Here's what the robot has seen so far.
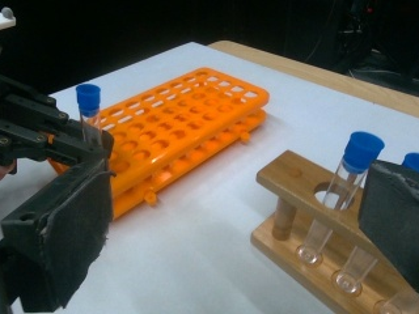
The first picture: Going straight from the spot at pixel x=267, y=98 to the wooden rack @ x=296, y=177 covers 178 millimetres.
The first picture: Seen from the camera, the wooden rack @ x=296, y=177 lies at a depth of 184 millimetres.
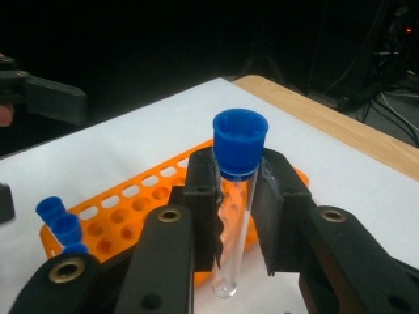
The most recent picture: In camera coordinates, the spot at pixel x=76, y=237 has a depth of 172 millimetres.
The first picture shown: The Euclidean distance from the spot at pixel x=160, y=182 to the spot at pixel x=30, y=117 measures 124 millimetres.
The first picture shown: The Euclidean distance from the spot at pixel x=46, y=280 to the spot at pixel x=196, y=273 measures 181 millimetres.
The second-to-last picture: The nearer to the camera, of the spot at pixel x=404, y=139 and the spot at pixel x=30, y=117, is the spot at pixel x=30, y=117.
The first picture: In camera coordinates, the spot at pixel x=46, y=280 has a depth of 61 millimetres.
